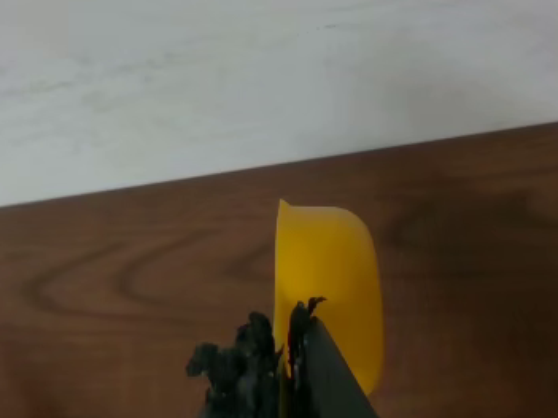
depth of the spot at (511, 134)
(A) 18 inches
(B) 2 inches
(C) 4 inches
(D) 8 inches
A
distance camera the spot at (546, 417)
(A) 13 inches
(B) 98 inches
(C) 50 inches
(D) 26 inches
A
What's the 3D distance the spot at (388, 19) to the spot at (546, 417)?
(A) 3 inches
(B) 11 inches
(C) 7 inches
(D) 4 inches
B
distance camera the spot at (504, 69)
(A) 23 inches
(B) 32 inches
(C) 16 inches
C
